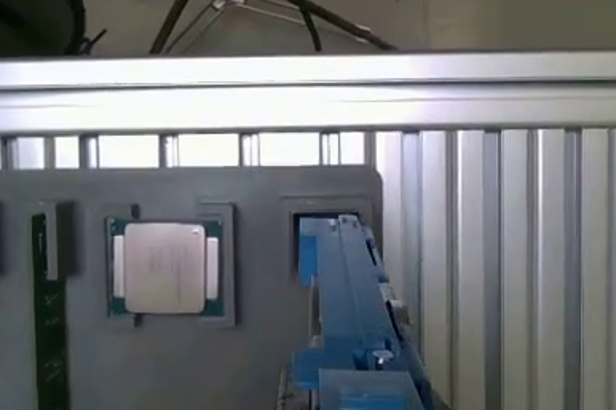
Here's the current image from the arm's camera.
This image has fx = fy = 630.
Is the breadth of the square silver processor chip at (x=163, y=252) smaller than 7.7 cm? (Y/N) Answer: Y
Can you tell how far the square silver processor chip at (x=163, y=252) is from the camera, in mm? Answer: 287 mm
